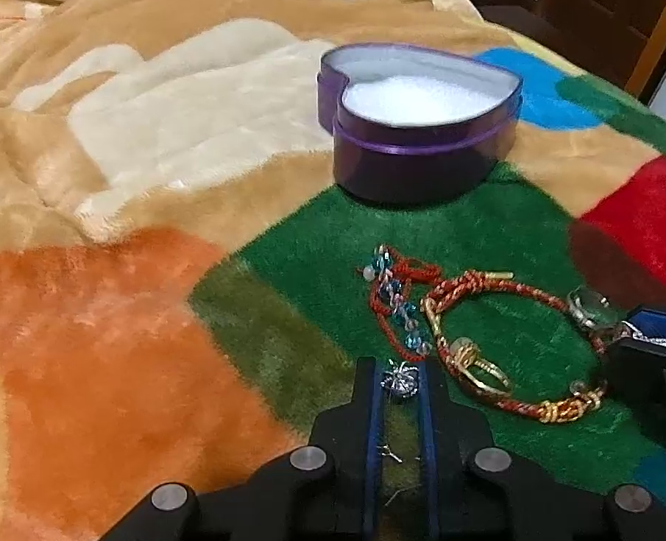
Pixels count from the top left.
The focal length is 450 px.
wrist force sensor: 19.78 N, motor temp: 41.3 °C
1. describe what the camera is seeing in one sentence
A gripper is holding a small sparkly silver piece of jewelry above a colorful plush blanket, with other jewelry and an open container lying nearby.
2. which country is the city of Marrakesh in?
Morocco
3. If I'm looking through this camera, how far away is the open purple heart-shaped box at pixel (419, 137)? (Unit: inches) A rough figure will do.
6 inches
4. In terms of depth, which comes first from the camera: the spot at pixel (620, 199) or the spot at pixel (527, 488)?
the spot at pixel (527, 488)
5. Pick the nearer of the small silver earring at pixel (399, 378) and the spot at pixel (154, 478).
the spot at pixel (154, 478)
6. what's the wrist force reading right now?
The wrist force sensor reads 19.78 N.
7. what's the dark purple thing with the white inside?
an open heart-shaped box
8. what depth is the spot at pixel (299, 412) at
(Unit: inches) A rough figure will do.
5 inches
